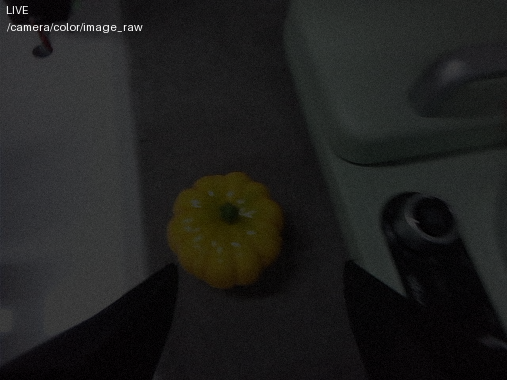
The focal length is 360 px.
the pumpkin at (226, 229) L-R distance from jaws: left: 0.022m
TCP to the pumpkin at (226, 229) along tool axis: 0.105m
